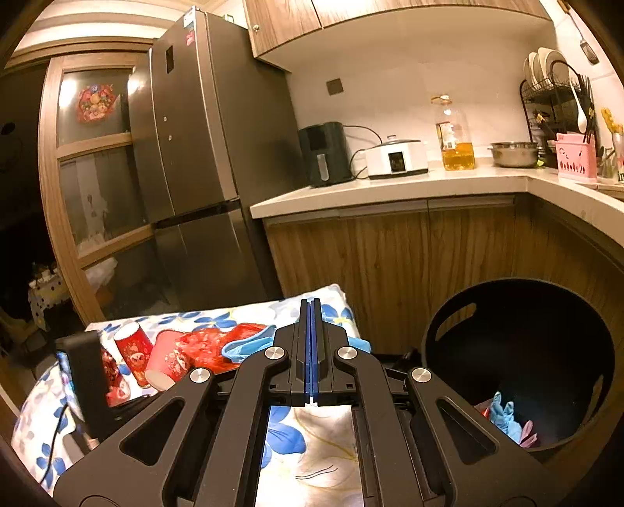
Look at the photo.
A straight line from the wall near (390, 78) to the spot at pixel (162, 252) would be 1545mm long.
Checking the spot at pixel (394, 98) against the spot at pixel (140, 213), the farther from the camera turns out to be the spot at pixel (140, 213).
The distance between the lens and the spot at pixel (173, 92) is 711mm.
